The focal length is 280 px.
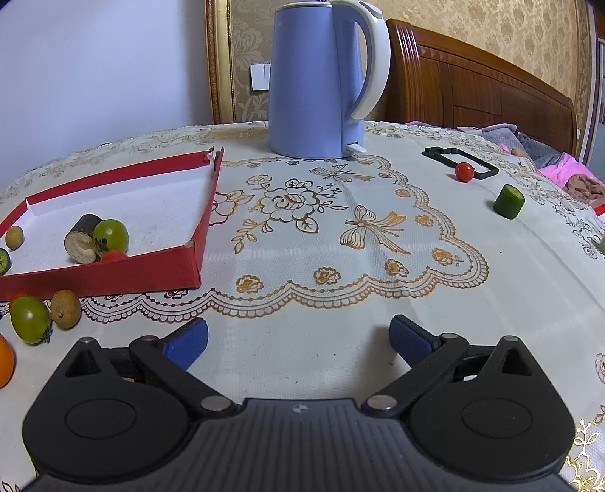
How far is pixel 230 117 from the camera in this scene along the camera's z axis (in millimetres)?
785

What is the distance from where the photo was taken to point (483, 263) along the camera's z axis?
0.193m

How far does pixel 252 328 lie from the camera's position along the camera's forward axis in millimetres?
154

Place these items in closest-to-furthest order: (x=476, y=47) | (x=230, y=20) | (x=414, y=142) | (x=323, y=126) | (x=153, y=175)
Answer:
(x=153, y=175), (x=323, y=126), (x=414, y=142), (x=230, y=20), (x=476, y=47)

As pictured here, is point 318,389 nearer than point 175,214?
Yes

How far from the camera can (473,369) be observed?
0.079 m

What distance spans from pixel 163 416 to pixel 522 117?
1676mm

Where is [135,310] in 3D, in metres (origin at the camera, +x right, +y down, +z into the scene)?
(-0.108, 0.038, 0.161)

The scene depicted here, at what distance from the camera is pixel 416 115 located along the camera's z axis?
0.854 metres

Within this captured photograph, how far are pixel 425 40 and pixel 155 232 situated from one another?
1100 mm

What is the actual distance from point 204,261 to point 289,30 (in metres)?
0.308

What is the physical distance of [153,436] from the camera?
4.1cm

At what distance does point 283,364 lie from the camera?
0.444ft

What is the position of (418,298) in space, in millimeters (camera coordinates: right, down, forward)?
(76, 29, 168)

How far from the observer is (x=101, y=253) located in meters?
0.183

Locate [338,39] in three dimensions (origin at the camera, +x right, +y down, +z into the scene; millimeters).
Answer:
(49, -267, 279)

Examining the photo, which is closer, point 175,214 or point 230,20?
point 175,214

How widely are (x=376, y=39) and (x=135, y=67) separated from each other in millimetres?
836

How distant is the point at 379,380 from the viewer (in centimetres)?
12.5

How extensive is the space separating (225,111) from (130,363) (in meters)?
0.854

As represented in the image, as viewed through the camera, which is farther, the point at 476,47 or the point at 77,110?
the point at 476,47

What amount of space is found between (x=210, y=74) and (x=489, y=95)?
1.134 metres

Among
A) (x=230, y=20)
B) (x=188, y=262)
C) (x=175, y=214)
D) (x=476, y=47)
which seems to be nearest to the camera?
(x=188, y=262)
